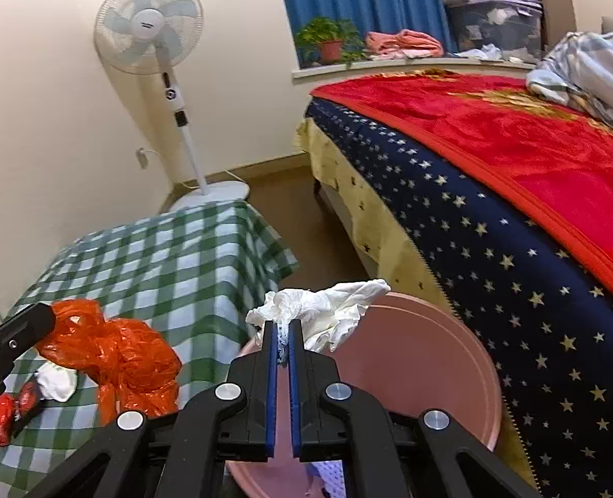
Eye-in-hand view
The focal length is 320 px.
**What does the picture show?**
A gripper holds something white and crumpled above a pink container beside a bed.

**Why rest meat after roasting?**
Resting helps the meat keep more of its juices when it is sliced.

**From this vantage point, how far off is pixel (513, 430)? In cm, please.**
That's 18.6 cm.

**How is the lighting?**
Fairly even indoor light

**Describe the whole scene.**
A black gripper holds a crumpled white item over a round pink container in a bedroom. To the left, a crumpled orange-red bag lies on a green and white checked cloth, and to the right is a bed with a red cover and star-patterned fabric. A white standing fan and a windowsill with a potted plant are in the background.

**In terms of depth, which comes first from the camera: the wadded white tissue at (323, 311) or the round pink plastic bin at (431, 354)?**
It's the wadded white tissue.

